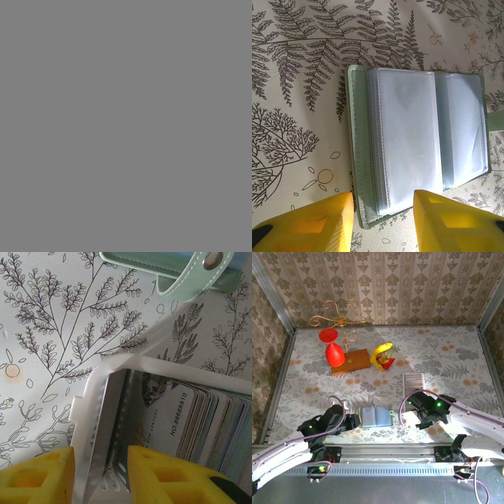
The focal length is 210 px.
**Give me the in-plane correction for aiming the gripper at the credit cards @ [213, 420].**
I'd say 6.0 cm to the right and 0.5 cm up.

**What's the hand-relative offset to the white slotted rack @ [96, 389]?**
0.2 cm to the left, 2.2 cm up and 2.2 cm forward, relative to the hand.

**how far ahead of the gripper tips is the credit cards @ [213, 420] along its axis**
That'd be 1.9 cm.

